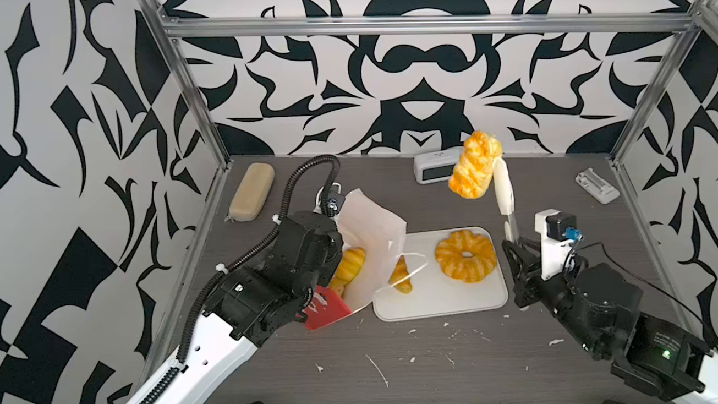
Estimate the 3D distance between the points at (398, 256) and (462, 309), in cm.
25.6
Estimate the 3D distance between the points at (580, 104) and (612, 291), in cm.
81.2
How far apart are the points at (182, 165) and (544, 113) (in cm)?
97.5
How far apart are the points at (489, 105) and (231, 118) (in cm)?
72.3
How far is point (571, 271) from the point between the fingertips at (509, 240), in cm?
10.6
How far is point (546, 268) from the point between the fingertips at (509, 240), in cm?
11.1
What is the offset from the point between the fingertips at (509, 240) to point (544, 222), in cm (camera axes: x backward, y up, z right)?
11.4, 3.6, 1.8
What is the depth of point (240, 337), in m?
0.45
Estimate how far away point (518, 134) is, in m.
1.23
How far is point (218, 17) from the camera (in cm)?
95.0
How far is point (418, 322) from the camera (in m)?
0.90
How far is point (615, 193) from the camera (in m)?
1.13
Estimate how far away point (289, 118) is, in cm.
115.8
